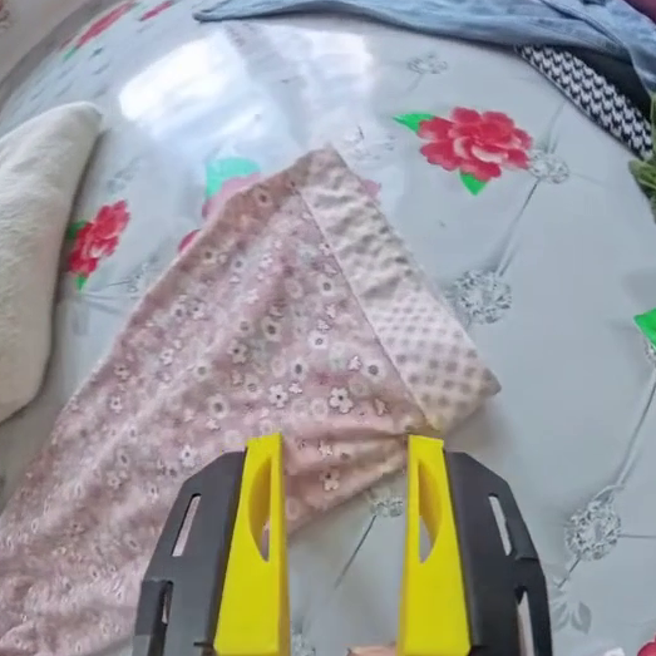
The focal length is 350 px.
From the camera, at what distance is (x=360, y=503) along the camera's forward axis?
0.18 metres

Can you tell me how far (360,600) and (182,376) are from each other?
18.4 cm

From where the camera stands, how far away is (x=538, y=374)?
7.13 inches

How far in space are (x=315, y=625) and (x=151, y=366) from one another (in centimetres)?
21.5

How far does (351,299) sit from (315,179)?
0.347 ft

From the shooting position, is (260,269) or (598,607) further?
(260,269)

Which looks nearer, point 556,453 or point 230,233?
point 556,453

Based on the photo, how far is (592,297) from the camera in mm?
188

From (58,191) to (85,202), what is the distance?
44mm

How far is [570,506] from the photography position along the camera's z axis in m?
0.15

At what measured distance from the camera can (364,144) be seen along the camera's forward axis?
10.39 inches

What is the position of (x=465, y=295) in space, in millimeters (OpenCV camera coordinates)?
(82, -23, 206)

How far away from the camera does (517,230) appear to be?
21.3cm

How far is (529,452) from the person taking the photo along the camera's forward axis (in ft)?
0.55

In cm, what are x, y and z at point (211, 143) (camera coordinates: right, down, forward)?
(-10.4, -17.9, 31.1)

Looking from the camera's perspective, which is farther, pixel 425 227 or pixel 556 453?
pixel 425 227

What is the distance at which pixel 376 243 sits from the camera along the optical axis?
0.23m

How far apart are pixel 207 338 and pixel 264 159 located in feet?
0.51

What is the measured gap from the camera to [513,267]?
0.21 meters

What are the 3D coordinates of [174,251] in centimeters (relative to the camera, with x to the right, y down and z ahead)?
(-12.1, -6.7, 27.5)
